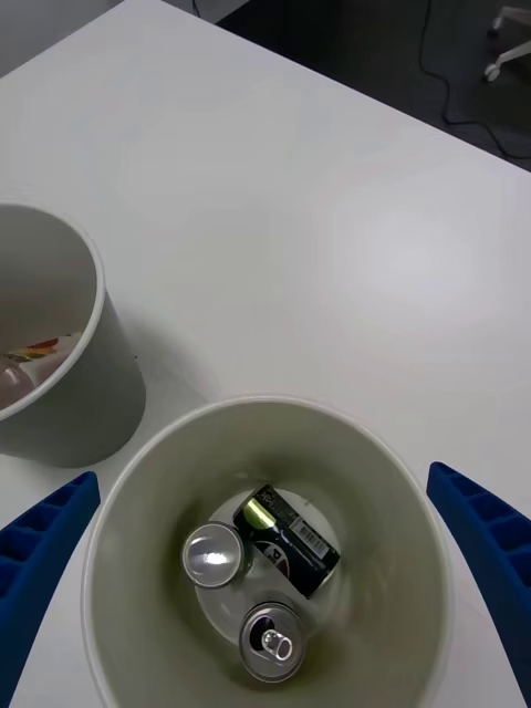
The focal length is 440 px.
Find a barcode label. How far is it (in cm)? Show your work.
Position in the image: (310, 538)
Edge pixels: (294, 522), (326, 554)
Apparent size = √((326 - 294)² + (554 - 522)²) = 45 px
Real size ≈ 4.2 cm
Distance from the camera = focal length × real size / apparent size = 440 × 4.2 / 45 = 41.1 cm
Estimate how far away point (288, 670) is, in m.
0.321
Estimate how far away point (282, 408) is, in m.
0.299
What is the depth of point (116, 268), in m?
0.621
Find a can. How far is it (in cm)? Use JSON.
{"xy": [272, 642], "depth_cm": 33.2}
